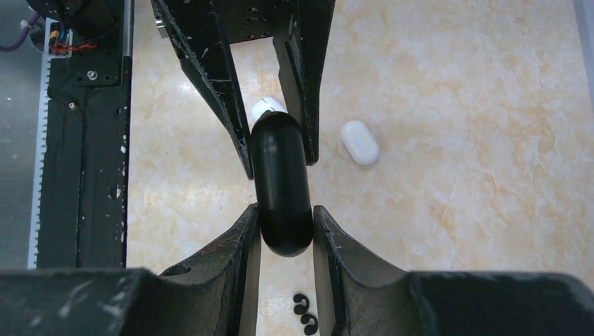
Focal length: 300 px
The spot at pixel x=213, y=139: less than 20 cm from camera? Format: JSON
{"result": false}
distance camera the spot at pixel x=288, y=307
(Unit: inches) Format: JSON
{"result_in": 16.3}
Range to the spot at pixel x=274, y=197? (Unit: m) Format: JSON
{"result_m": 0.127}
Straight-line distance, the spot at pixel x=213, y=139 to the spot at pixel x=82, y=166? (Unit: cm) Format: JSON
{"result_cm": 19.2}
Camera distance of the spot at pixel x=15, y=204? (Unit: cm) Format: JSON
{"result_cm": 42.3}
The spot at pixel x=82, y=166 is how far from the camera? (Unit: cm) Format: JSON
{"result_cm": 43.2}
